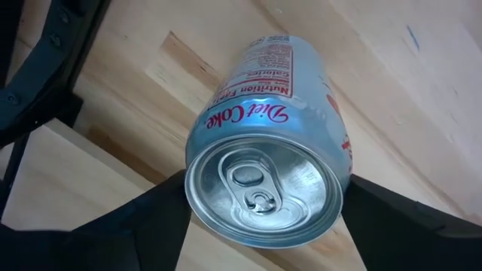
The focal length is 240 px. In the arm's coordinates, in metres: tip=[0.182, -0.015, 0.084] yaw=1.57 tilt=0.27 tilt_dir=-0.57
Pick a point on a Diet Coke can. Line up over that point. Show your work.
Diet Coke can: at (272, 173)
Going straight down, the gripper lands at: (265, 180)
Offset right in the image ≈ 0.003 m
Offset up in the image ≈ 0.017 m
Image right, in the arm's axes = (cos(yaw), sin(yaw)) = (cos(1.57), sin(1.57)) = (0.001, 1.000)
Image up, in the arm's axes = (-sin(yaw), cos(yaw)) = (-1.000, 0.001)
Move = offset right × image right + offset up × image up = 0.003 × (0.001, 1.000) + 0.017 × (-1.000, 0.001) = (-0.017, 0.003) m
Target = tip + move = (0.182, -0.015) + (-0.017, 0.003) = (0.165, -0.012) m
Length of the move = √((-0.017)² + 0.003²) = 0.017 m
Lined up before the move (within 0.02 m)? 0.017 < 0.02, so yes
